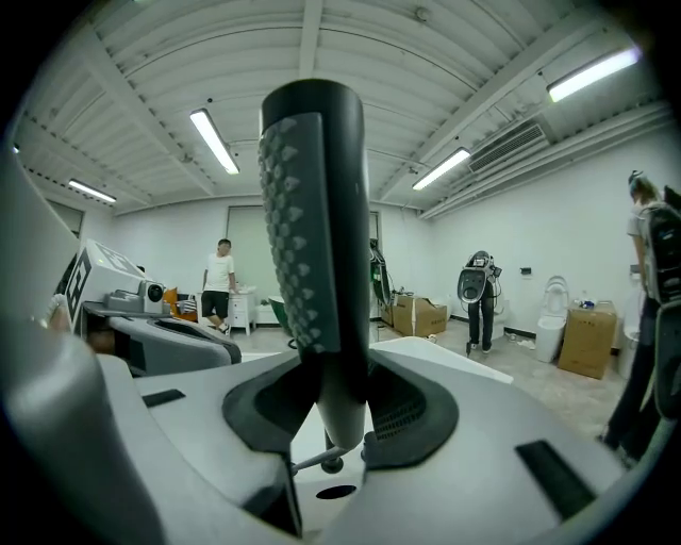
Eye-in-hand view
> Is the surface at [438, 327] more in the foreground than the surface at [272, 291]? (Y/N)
Y
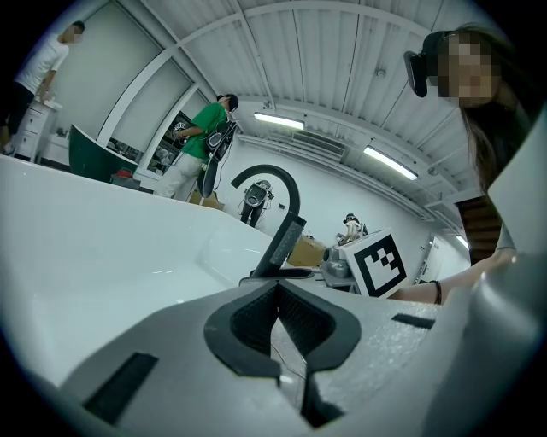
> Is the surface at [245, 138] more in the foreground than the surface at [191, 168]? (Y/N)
N
